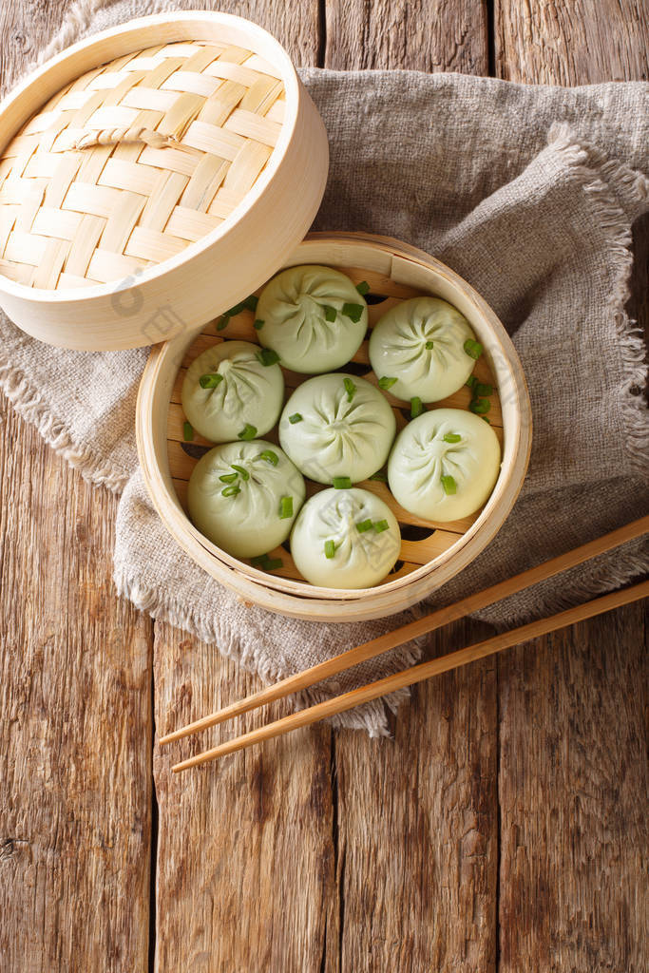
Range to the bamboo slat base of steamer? 19.0 inches.
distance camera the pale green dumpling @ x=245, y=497 18.4 inches.
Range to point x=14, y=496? 21.1 inches.
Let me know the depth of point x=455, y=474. 18.1 inches.
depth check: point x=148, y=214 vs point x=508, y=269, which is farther Point x=508, y=269.
